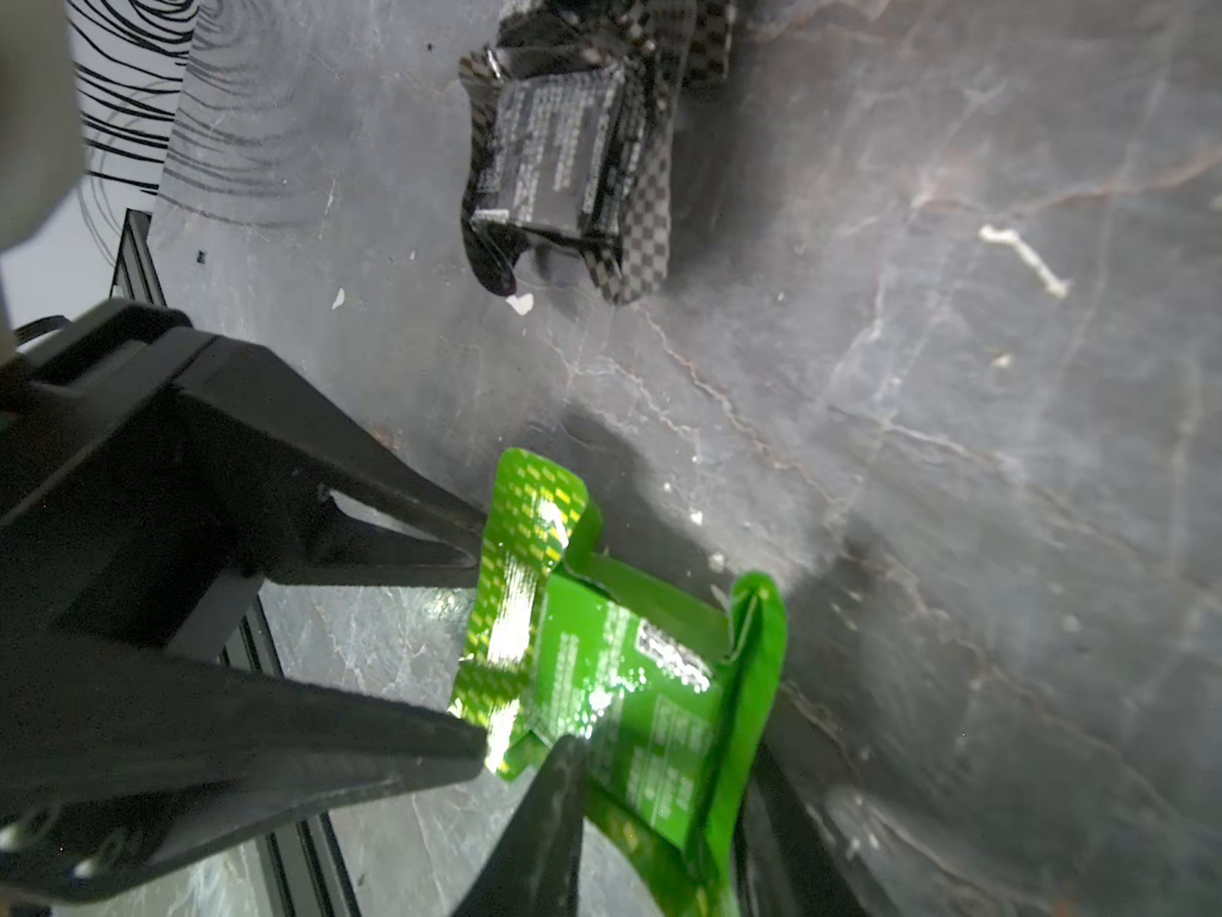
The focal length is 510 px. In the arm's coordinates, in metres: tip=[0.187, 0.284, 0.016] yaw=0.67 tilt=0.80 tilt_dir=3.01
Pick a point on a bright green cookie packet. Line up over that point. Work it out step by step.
Bright green cookie packet: at (625, 676)
Spot straight below the gripper: (662, 749)
Gap right in the image ≈ -0.002 m
Gap up in the image ≈ 0.014 m
Image right, in the arm's axes = (cos(yaw), sin(yaw)) = (cos(0.67), sin(0.67)) = (0.784, 0.621)
Image up, in the arm's axes = (-sin(yaw), cos(yaw)) = (-0.621, 0.784)
Move = gap right × image right + gap up × image up = -0.002 × (0.784, 0.621) + 0.014 × (-0.621, 0.784) = (-0.010, 0.010) m
Target = tip + move = (0.187, 0.284) + (-0.010, 0.010) = (0.177, 0.294) m
Distance to move = √((-0.010)² + 0.010²) = 0.014 m
Already lined up (within 0.02 m)? 0.014 < 0.02, so yes
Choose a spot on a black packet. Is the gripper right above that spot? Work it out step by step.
Black packet: at (569, 160)
Spot straight below the gripper: (662, 749)
Gap right in the image ≈ -0.020 m
Gap up in the image ≈ 0.110 m
Image right, in the arm's axes = (cos(yaw), sin(yaw)) = (cos(0.67), sin(0.67)) = (0.784, 0.621)
Image up, in the arm's axes = (-sin(yaw), cos(yaw)) = (-0.621, 0.784)
Move = gap right × image right + gap up × image up = -0.020 × (0.784, 0.621) + 0.110 × (-0.621, 0.784) = (-0.084, 0.074) m
Target = tip + move = (0.187, 0.284) + (-0.084, 0.074) = (0.103, 0.358) m
Distance to move = √((-0.084)² + 0.074²) = 0.112 m
Lined up (within 0.02 m)? 0.112 ≥ 0.02, so no
